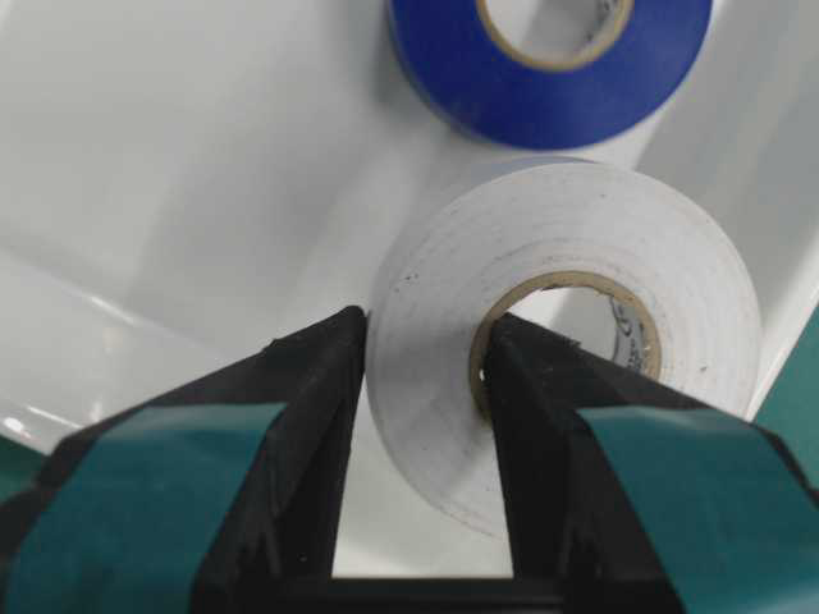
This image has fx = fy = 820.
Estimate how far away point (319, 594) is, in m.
0.076
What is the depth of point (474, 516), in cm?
14.3
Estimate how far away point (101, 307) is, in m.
0.207
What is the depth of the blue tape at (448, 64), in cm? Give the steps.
Real size ≈ 6.6 cm
Edges: (407, 75), (686, 75)
Apparent size = 686 - 407 = 279 px
Distance = focal length · real size / apparent size = 820 · 6.6 / 279 = 19.4 cm
